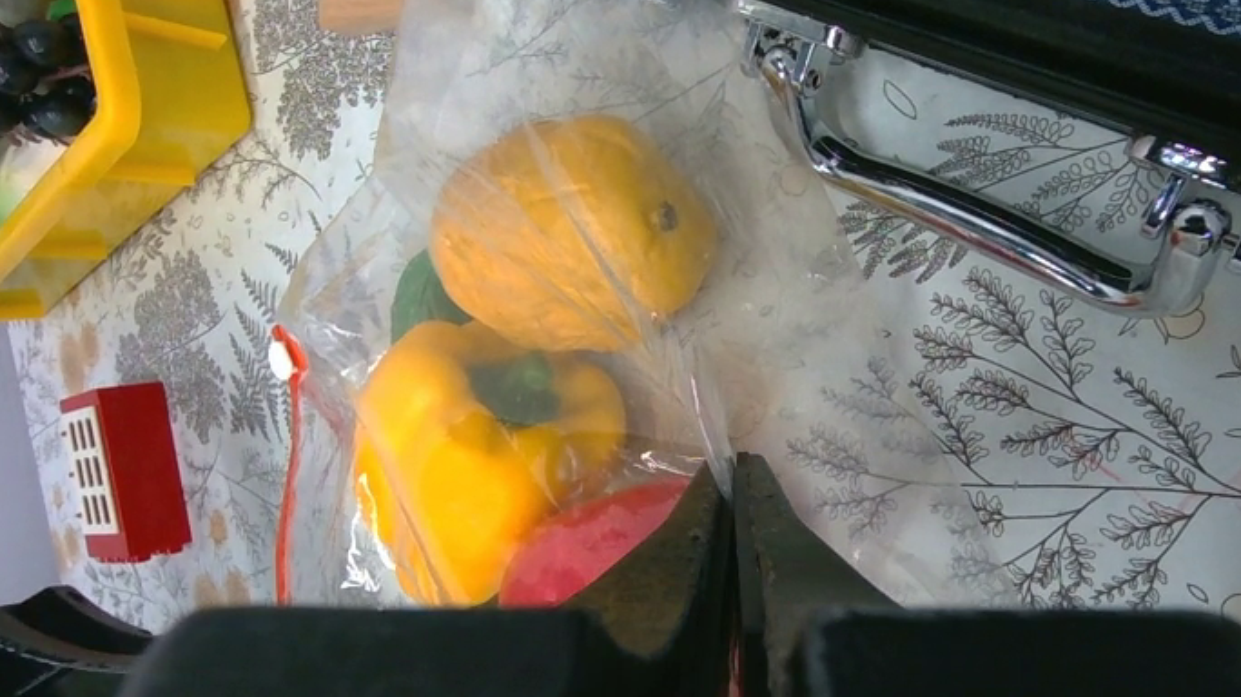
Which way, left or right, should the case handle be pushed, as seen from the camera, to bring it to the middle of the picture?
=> left
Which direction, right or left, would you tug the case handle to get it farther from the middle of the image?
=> right
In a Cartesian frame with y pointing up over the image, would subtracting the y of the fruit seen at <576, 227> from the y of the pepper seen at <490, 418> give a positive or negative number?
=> negative
